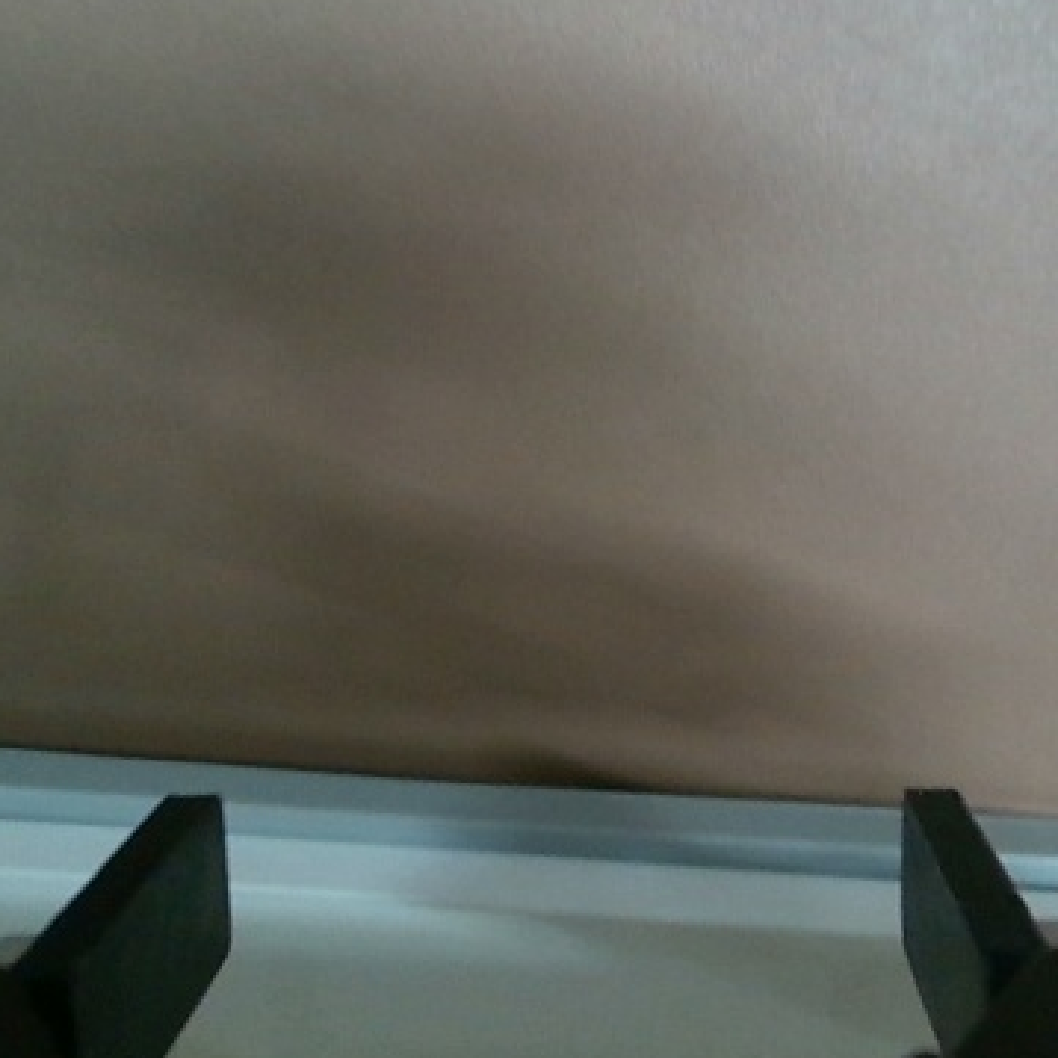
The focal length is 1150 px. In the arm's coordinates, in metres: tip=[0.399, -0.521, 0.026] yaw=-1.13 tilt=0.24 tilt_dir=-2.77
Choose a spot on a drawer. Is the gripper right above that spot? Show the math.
Drawer: at (577, 935)
Where the gripper would land: (585, 697)
Gap right in the picture ≈ -0.001 m
Gap up in the picture ≈ -0.027 m
Picture right, in the arm's axes = (cos(yaw), sin(yaw)) = (cos(-1.13), sin(-1.13)) = (0.427, -0.904)
Picture up, in the arm's axes = (-sin(yaw), cos(yaw)) = (0.904, 0.427)
Move = gap right × picture right + gap up × picture up = -0.001 × (0.427, -0.904) + (-0.027) × (0.904, 0.427) = (-0.025, -0.011) m
New position = tip + move = (0.399, -0.521) + (-0.025, -0.011) = (0.374, -0.532) m
Distance to move = √((-0.025)² + (-0.011)²) = 0.027 m
Lined up (within 0.02 m)? 0.027 ≥ 0.02, so no
